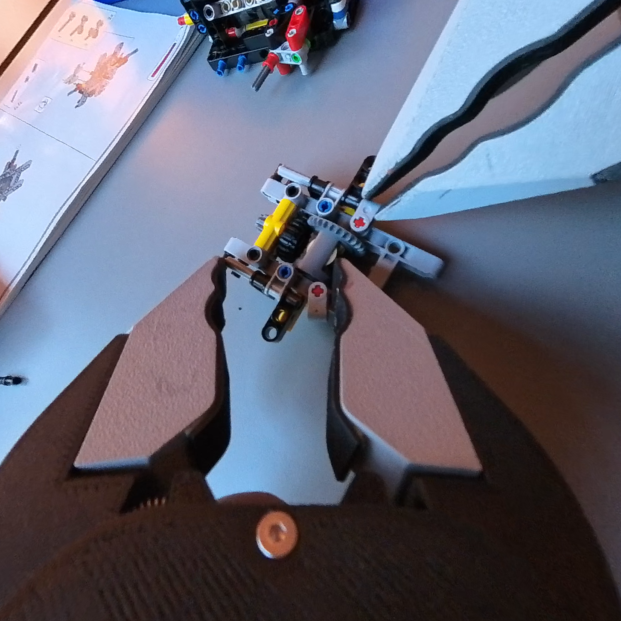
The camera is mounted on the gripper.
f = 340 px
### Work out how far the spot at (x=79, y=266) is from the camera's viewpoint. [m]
The spot at (x=79, y=266) sits about 0.213 m away.

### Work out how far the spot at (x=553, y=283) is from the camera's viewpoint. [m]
The spot at (x=553, y=283) sits about 0.138 m away.

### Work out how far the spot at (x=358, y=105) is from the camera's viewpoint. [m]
The spot at (x=358, y=105) sits about 0.185 m away.

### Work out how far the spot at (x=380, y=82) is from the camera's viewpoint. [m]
The spot at (x=380, y=82) sits about 0.185 m away.

